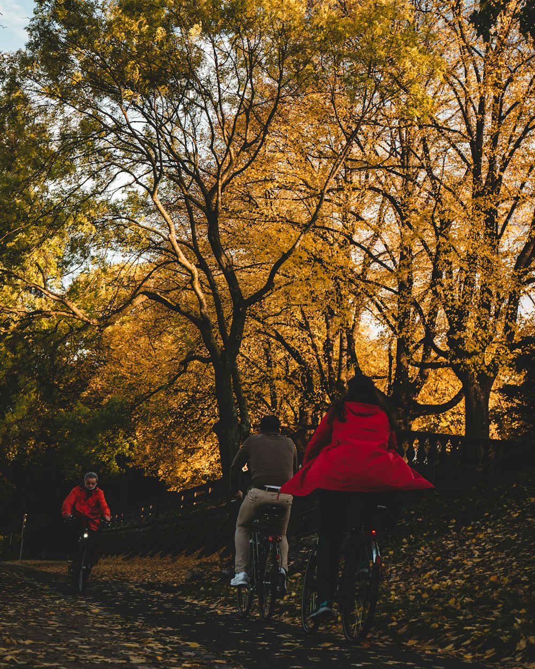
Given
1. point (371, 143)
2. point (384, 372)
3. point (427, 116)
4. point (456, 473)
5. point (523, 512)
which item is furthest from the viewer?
point (384, 372)

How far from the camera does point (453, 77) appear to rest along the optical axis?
61.1 feet

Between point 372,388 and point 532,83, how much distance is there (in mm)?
14091

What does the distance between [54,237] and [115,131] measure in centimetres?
280

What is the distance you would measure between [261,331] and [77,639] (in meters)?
17.4

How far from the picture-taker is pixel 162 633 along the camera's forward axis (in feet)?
21.8

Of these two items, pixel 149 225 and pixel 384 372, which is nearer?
pixel 149 225

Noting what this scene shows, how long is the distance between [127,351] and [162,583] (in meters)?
22.4

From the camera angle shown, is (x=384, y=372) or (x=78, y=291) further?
(x=384, y=372)

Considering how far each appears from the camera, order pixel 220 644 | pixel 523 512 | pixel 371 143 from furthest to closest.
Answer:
pixel 371 143, pixel 523 512, pixel 220 644

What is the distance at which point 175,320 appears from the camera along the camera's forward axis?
2267 centimetres

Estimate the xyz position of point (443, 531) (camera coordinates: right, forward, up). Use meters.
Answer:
(2.63, 11.20, -2.95)

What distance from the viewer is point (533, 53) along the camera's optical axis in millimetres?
18094

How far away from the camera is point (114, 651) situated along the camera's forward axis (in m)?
5.45

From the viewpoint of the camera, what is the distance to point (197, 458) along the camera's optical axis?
32.8 meters

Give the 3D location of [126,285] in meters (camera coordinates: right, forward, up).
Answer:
(-3.29, 17.47, 1.14)

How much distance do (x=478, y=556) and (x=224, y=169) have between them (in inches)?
425

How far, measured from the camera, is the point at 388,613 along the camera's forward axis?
7.53 metres

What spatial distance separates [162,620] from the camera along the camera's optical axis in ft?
25.8

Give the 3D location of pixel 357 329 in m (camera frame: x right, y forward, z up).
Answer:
(2.63, 21.81, 0.13)

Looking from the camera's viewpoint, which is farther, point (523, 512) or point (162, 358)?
point (162, 358)

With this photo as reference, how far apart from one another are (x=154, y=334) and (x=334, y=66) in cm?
1140

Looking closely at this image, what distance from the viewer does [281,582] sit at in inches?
284
